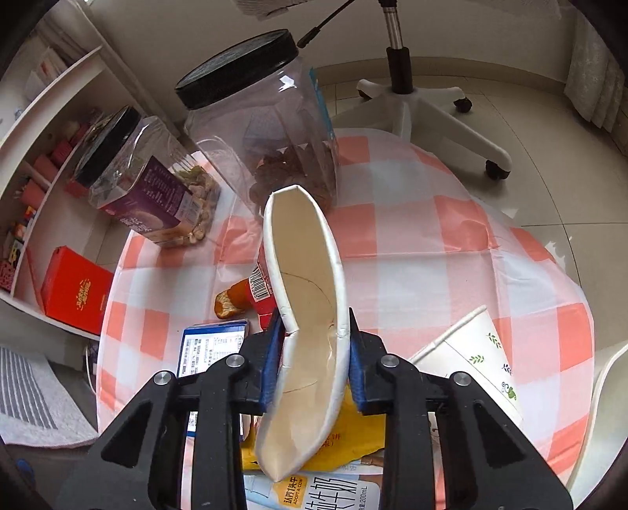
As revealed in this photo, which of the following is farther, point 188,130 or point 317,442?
point 188,130

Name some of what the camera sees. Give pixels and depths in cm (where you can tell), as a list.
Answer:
- red noodle cup [306, 314]
- white paper cup [479, 361]: 9.9 cm

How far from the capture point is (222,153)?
6.46 inches

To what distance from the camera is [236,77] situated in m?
0.110

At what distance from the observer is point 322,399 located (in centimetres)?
8.9

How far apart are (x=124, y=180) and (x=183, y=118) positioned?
111.0cm

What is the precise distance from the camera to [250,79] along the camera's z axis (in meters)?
0.113

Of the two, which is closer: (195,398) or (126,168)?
(195,398)

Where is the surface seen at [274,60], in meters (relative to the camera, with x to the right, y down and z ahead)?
(-0.024, -0.120, 0.110)

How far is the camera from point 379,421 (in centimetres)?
13.2

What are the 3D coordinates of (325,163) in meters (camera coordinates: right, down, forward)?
(0.010, -0.080, 0.199)

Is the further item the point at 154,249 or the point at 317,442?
the point at 154,249

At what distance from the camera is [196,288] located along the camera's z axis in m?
0.236

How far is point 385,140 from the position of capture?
0.258 m

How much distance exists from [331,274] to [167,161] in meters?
0.205

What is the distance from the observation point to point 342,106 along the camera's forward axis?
740mm

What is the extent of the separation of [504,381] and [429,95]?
0.642 meters

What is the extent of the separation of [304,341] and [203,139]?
15.4 centimetres
